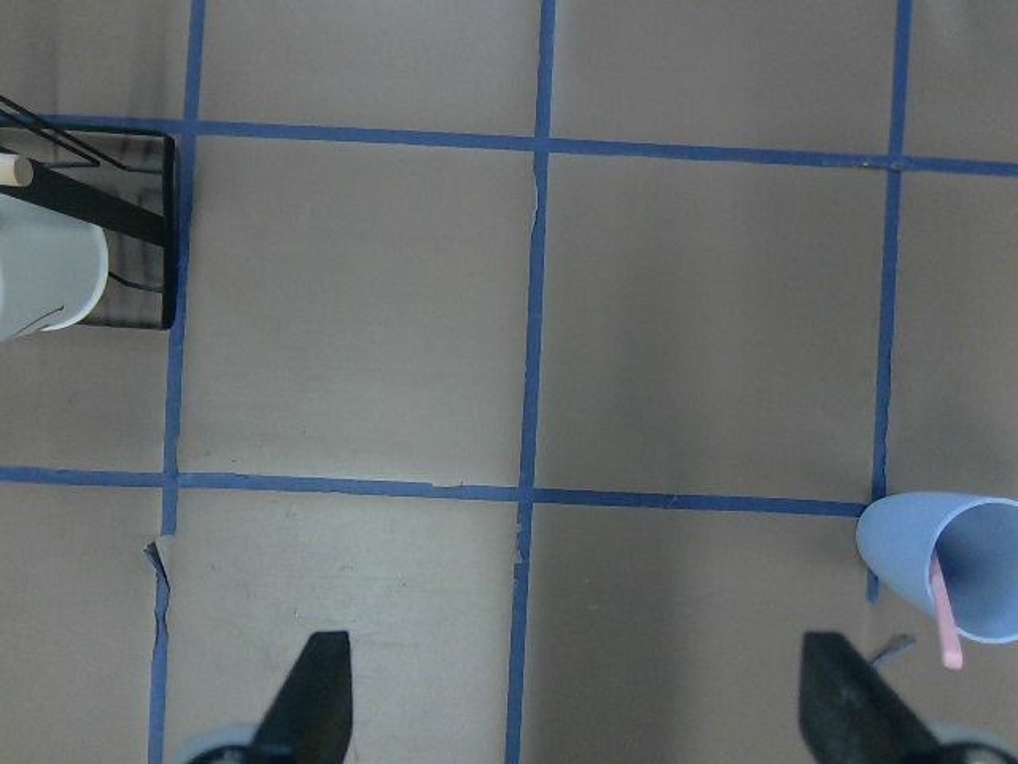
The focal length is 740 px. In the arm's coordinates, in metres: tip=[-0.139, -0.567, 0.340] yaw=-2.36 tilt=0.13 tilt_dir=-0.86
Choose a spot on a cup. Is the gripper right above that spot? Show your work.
Cup: pixel (971, 529)
Spot straight below the gripper: (528, 478)
Offset right in the image ≈ 0.277 m
Offset up in the image ≈ -0.031 m
Image right, in the arm's axes = (cos(yaw), sin(yaw)) = (cos(-2.36), sin(-2.36)) = (-0.710, -0.704)
Image up, in the arm's axes = (-sin(yaw), cos(yaw)) = (0.704, -0.710)
Move = offset right × image right + offset up × image up = 0.277 × (-0.710, -0.704) + (-0.031) × (0.704, -0.710) = (-0.218, -0.173) m
Target = tip + move = (-0.139, -0.567) + (-0.218, -0.173) = (-0.357, -0.740) m
Distance to move = √((-0.218)² + (-0.173)²) = 0.278 m
Lined up (within 0.02 m)? 0.278 ≥ 0.02, so no
